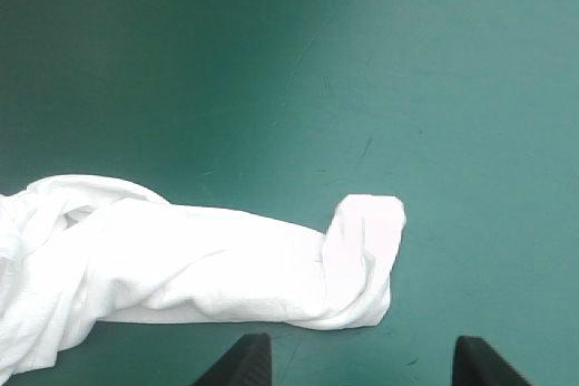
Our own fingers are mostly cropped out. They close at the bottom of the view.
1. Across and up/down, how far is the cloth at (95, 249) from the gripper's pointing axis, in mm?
Left by 166 mm and down by 62 mm.
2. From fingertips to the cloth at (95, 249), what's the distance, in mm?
281 mm.
